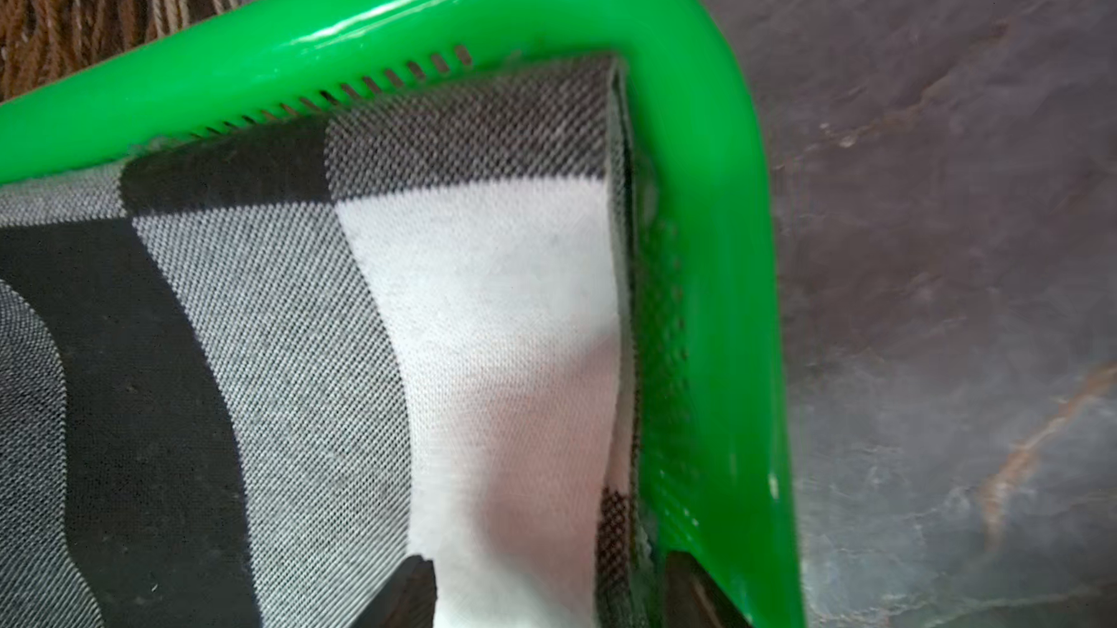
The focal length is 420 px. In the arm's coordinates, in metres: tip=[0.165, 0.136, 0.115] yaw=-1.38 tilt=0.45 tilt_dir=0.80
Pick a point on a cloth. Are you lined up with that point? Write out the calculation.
Cloth: at (295, 347)
Spot straight below the gripper: (607, 435)
Gap right in the image: about -0.090 m
Gap up in the image: about 0.045 m
Image right, in the arm's axes = (cos(yaw), sin(yaw)) = (cos(-1.38), sin(-1.38)) = (0.190, -0.982)
Image up, in the arm's axes = (-sin(yaw), cos(yaw)) = (0.982, 0.190)
Move = gap right * image right + gap up * image up = -0.090 * (0.190, -0.982) + 0.045 * (0.982, 0.190) = (0.027, 0.097) m
New position = tip + move = (0.165, 0.136) + (0.027, 0.097) = (0.192, 0.233) m
Length of the move = sqrt(0.027^2 + 0.097^2) = 0.101 m
Lined up (within 0.02 m)? 0.101 >= 0.02, so no
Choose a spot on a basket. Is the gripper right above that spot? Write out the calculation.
Basket: at (348, 36)
Spot straight below the gripper: (607, 435)
Gap right in the image: about -0.057 m
Gap up in the image: about 0.123 m
Image right, in the arm's axes = (cos(yaw), sin(yaw)) = (cos(-1.38), sin(-1.38)) = (0.190, -0.982)
Image up, in the arm's axes = (-sin(yaw), cos(yaw)) = (0.982, 0.190)
Move = gap right * image right + gap up * image up = -0.057 * (0.190, -0.982) + 0.123 * (0.982, 0.190) = (0.110, 0.079) m
New position = tip + move = (0.165, 0.136) + (0.110, 0.079) = (0.275, 0.215) m
Length of the move = sqrt(0.110^2 + 0.079^2) = 0.135 m
Lined up (within 0.02 m)? 0.135 >= 0.02, so no
